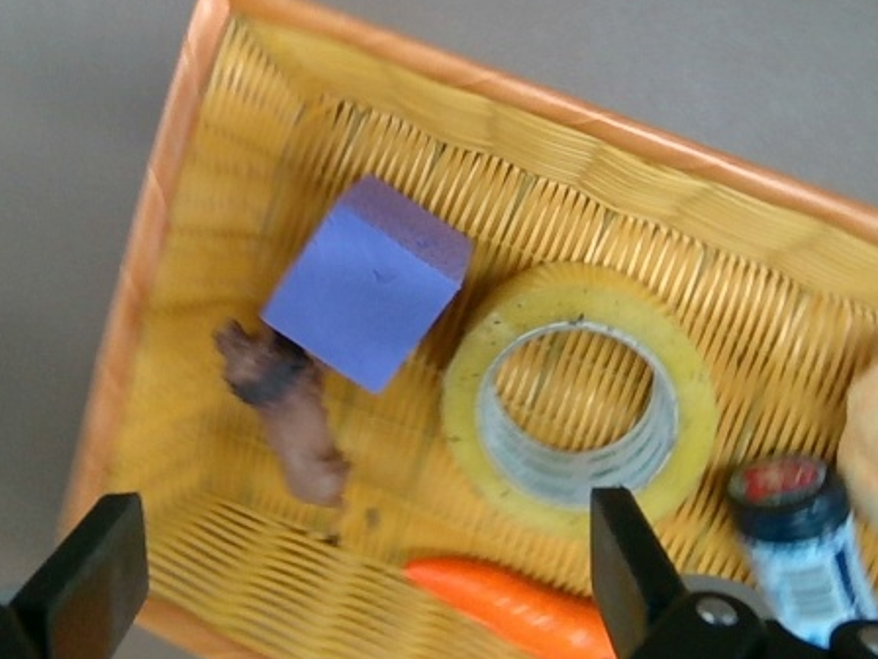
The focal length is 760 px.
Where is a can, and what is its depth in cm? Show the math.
Location: (798, 538)
Opposite edges: (751, 566), (855, 532)
Apparent span = √((855 - 751)² + (566 - 532)²) = 109 px
Real span ≈ 4.4 cm
Depth = focal length × real span / apparent span = 760 × 4.4 / 109 = 30.7 cm
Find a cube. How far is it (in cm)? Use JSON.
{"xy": [367, 283], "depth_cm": 29.9}
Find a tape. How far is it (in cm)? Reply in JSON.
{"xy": [583, 389], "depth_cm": 36.0}
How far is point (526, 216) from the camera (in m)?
0.346
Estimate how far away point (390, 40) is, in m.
0.284
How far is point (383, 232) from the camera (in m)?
0.295
